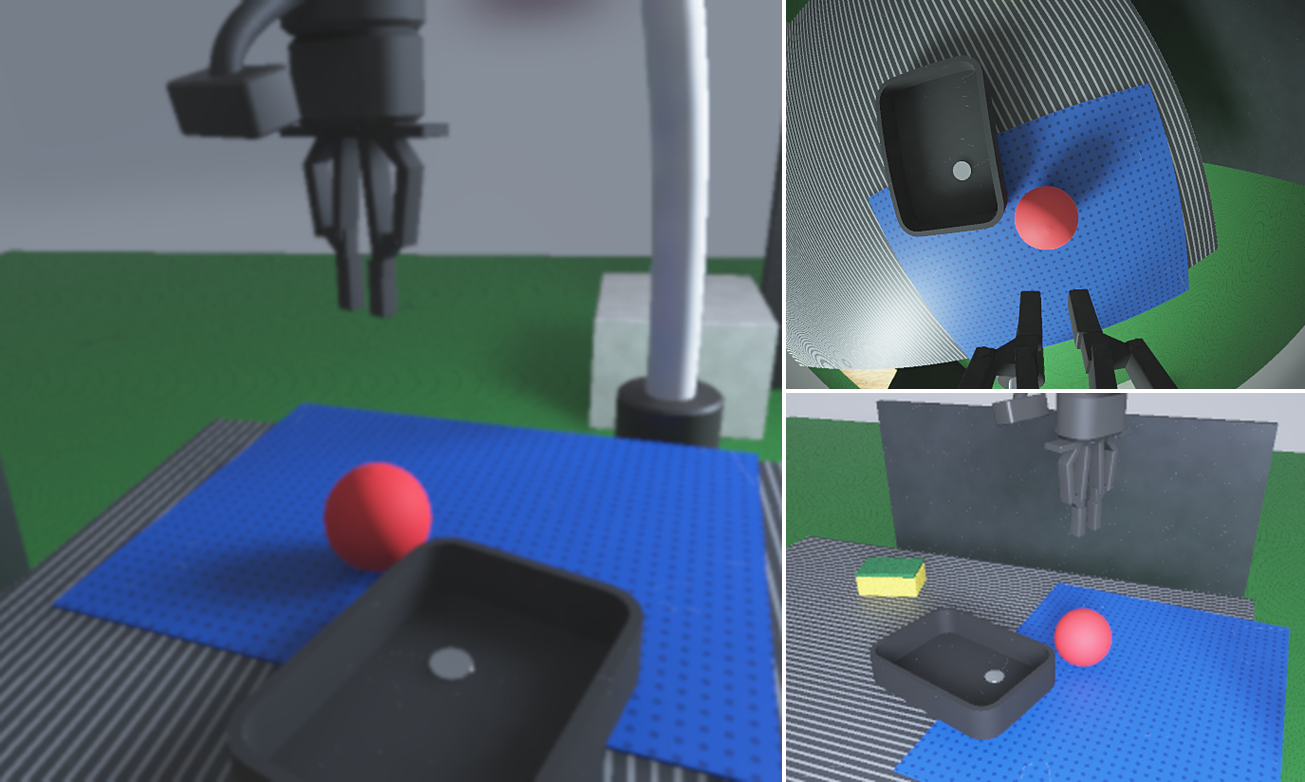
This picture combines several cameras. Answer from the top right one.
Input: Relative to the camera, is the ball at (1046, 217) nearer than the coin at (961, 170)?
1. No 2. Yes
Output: 2
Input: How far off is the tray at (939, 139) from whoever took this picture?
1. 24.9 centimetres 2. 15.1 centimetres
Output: 1
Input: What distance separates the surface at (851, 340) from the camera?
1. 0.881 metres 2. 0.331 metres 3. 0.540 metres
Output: 2
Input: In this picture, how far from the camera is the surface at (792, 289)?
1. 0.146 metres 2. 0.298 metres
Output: 2
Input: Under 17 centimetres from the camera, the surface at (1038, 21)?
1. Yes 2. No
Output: 2
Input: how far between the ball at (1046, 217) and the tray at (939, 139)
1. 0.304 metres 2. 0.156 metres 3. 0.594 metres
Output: 2
